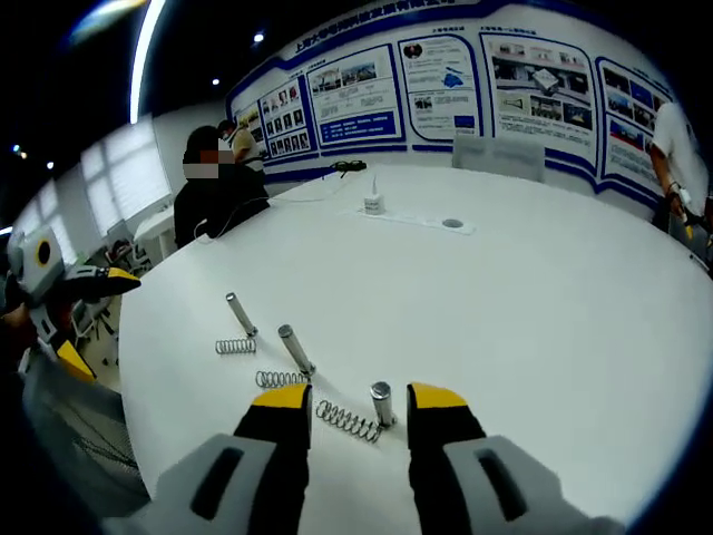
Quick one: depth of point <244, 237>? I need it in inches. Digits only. 20.5
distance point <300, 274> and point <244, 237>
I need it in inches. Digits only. 11.1
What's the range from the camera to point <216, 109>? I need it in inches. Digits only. 122.1
